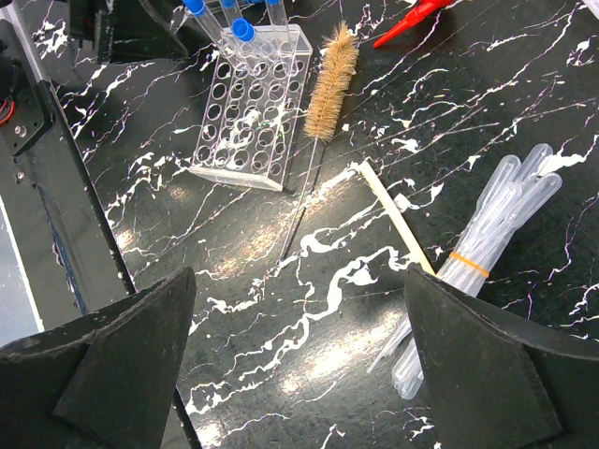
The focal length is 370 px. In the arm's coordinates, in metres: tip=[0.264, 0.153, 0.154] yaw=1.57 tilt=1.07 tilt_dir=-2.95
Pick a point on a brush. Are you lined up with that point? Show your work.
Brush: pixel (340, 60)
Spot straight below the gripper: (363, 283)
Error right in the image ≈ -0.009 m
Error up in the image ≈ 0.178 m
Image right, in the arm's axes = (cos(yaw), sin(yaw)) = (cos(1.57), sin(1.57)) = (0.001, 1.000)
Image up, in the arm's axes = (-sin(yaw), cos(yaw)) = (-1.000, 0.001)
Move = error right × image right + error up × image up = -0.009 × (0.001, 1.000) + 0.178 × (-1.000, 0.001) = (-0.178, -0.009) m
Target = tip + move = (0.264, 0.153) + (-0.178, -0.009) = (0.086, 0.144) m
Distance to move = √((-0.178)² + (-0.009)²) = 0.178 m
Lined up (within 0.02 m)? 0.178 ≥ 0.02, so no
